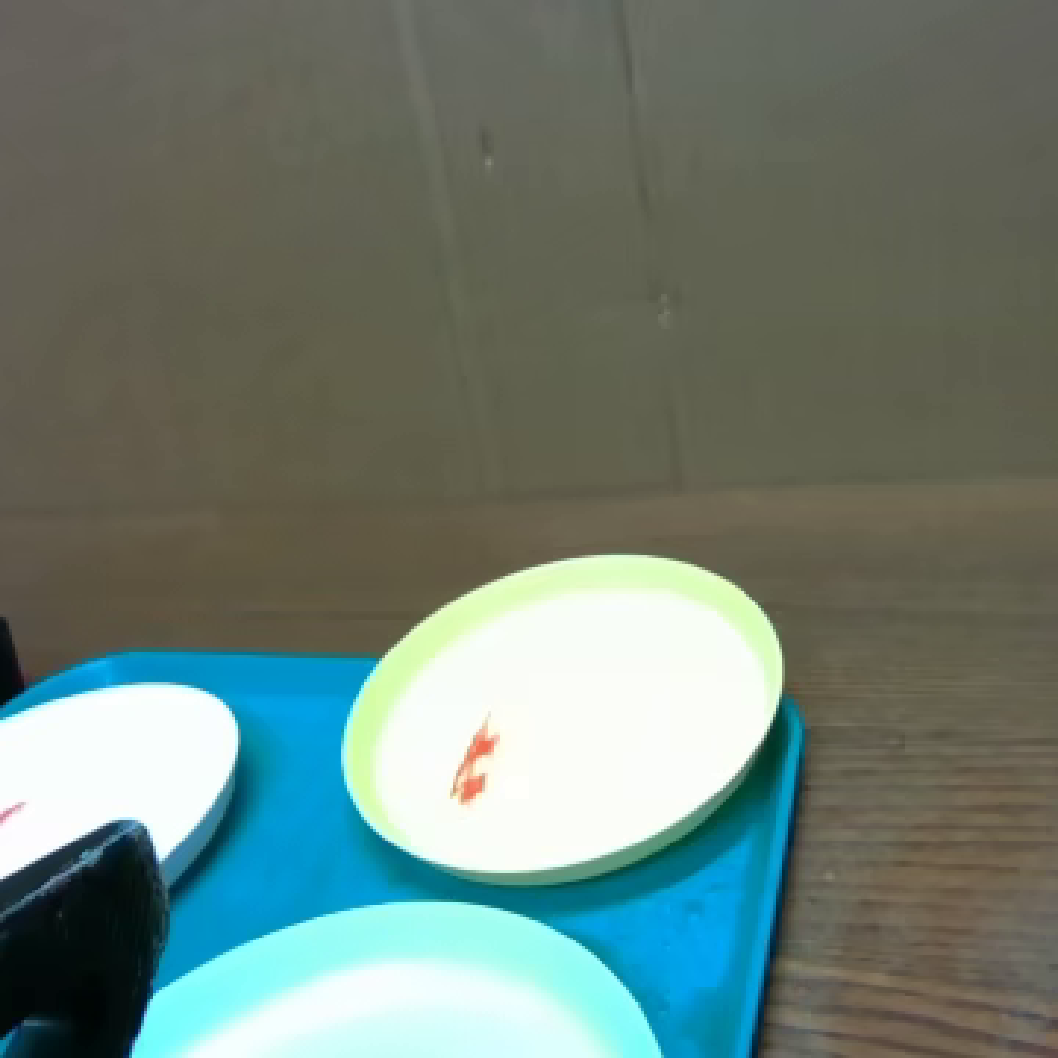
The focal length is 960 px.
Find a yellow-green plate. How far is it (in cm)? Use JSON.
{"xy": [562, 715], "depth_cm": 41.7}
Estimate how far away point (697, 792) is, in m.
0.357
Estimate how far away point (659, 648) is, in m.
0.439
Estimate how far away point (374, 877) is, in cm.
35.8
